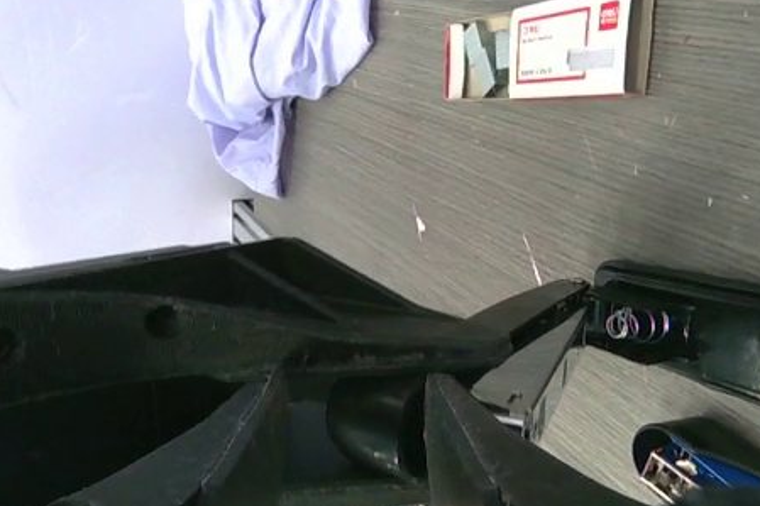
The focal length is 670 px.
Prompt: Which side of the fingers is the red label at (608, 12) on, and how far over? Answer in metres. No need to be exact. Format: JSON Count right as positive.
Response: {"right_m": 0.09}

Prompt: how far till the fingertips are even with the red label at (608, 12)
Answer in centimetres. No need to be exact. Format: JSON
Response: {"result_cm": 16}

